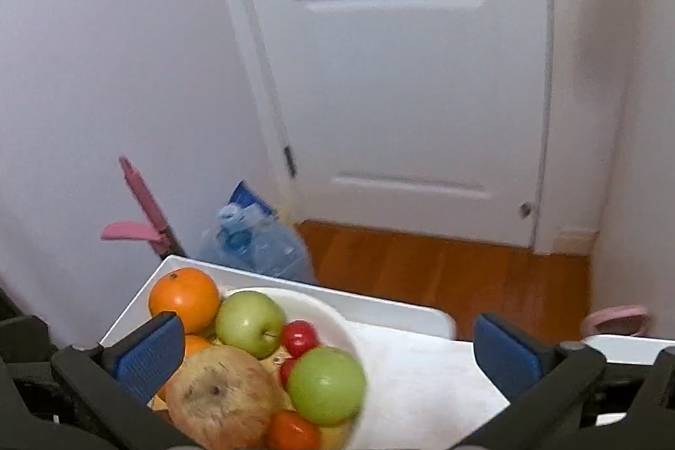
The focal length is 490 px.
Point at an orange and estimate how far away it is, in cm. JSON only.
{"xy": [187, 291], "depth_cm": 36.9}
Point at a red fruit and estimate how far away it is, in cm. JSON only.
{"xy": [299, 336], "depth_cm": 37.9}
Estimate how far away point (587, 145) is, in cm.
113.2
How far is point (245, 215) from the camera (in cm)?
105.3
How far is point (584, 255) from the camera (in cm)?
135.4
